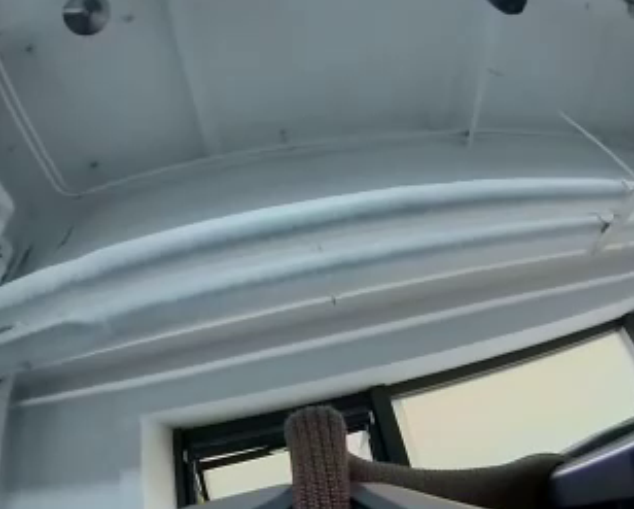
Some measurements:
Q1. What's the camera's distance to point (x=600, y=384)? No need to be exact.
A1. ~125 cm

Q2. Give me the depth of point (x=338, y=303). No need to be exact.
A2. ~119 cm

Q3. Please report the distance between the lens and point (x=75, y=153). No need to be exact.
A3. ~176 cm

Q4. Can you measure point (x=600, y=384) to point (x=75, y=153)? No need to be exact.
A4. ~342 cm

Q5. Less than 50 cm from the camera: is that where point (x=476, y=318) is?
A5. no

